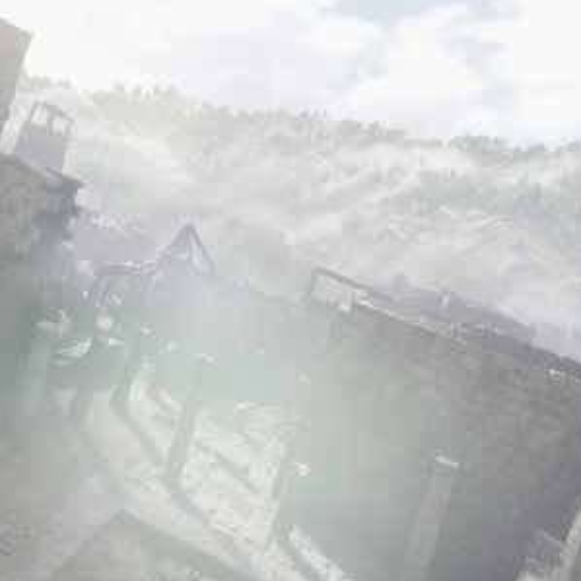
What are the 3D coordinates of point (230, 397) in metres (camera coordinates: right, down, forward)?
(-3.17, 5.03, 30.93)

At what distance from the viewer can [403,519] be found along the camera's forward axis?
824 inches

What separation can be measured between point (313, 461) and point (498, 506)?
530cm

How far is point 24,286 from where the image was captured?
60.4ft

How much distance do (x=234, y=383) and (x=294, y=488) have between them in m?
13.6

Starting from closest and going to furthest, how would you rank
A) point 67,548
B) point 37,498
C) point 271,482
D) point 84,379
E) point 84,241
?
1. point 67,548
2. point 37,498
3. point 84,379
4. point 271,482
5. point 84,241

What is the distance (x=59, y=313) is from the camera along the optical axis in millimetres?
21042

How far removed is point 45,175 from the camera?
15.5 meters

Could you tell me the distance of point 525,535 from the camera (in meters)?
20.4

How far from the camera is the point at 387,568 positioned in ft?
65.9

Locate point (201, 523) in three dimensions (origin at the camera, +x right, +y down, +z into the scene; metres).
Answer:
(-2.49, 5.97, 16.89)

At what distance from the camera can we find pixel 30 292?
18844 mm

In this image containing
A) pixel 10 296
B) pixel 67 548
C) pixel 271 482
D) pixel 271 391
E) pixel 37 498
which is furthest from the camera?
pixel 271 391

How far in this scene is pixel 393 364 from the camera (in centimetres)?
2077

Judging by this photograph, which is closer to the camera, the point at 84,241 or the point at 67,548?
the point at 67,548

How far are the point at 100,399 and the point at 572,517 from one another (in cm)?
1914

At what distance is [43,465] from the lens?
51.2 feet

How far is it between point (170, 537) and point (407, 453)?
8.17 m

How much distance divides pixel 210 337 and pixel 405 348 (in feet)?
43.7

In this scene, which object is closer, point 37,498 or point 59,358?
point 37,498

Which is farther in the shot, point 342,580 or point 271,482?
point 271,482

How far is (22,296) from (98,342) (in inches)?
110

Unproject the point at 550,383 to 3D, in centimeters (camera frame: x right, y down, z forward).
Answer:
(719, 250, 2022)
